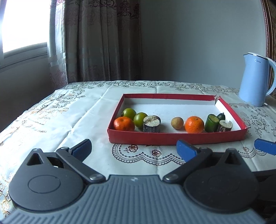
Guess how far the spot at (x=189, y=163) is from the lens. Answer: Approximately 7.1 centimeters.
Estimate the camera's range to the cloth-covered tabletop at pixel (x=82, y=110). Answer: 37.1 centimeters from the camera.
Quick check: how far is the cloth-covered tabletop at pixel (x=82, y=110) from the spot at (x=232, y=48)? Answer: It's about 115.1 centimeters.
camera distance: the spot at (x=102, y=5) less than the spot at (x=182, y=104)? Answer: No
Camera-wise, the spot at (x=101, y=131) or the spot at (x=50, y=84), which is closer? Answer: The spot at (x=101, y=131) is closer to the camera.
